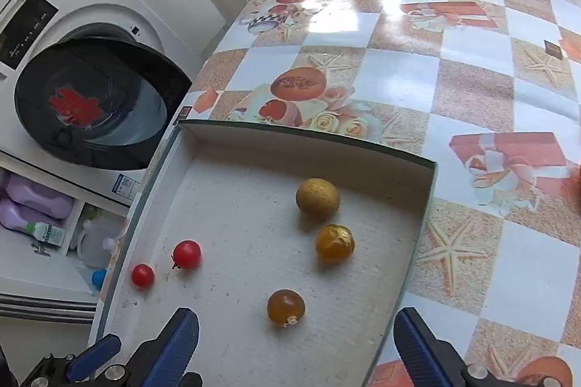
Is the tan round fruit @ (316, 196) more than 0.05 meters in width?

No.

